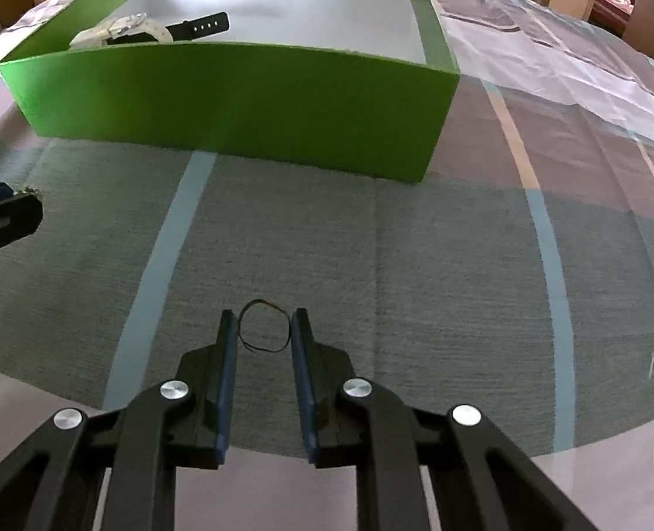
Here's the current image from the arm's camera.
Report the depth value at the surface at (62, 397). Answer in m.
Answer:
around 0.12 m
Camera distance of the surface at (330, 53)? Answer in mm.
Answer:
around 130 mm
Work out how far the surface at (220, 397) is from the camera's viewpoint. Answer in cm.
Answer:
around 8 cm
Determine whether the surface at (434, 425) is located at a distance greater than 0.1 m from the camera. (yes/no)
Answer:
no
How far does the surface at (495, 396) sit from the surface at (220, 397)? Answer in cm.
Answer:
around 13 cm
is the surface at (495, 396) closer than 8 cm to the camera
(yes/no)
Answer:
no
